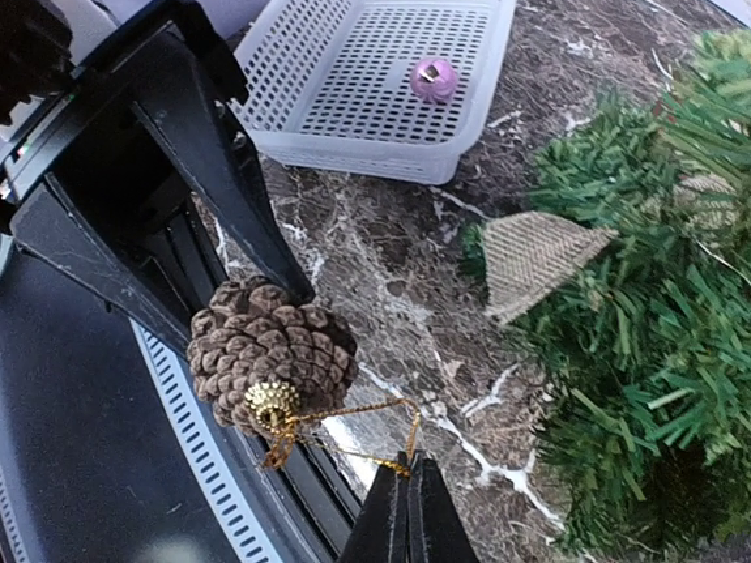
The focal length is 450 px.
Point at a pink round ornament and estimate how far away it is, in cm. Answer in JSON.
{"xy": [434, 80], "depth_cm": 41.8}
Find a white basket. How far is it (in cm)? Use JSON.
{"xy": [372, 4], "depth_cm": 54.5}
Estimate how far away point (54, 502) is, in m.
0.352
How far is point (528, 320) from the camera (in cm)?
14.9
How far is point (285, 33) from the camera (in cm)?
44.8
